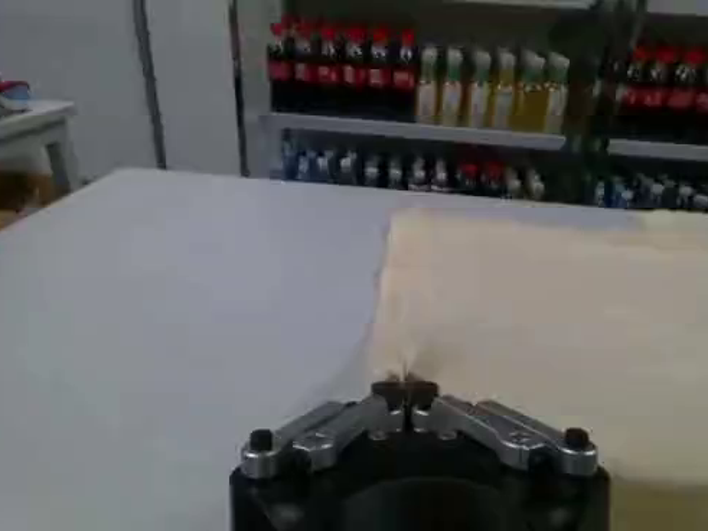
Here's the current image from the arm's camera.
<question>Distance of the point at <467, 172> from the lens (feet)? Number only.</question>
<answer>4.7</answer>
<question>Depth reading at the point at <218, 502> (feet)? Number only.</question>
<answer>0.8</answer>
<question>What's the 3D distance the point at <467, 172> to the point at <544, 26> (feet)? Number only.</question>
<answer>1.8</answer>
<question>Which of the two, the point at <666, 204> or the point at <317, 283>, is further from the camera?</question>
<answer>point at <666, 204></answer>
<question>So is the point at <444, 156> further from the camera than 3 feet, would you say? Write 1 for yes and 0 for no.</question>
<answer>1</answer>
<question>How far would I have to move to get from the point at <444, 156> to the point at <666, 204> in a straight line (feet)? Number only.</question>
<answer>2.2</answer>
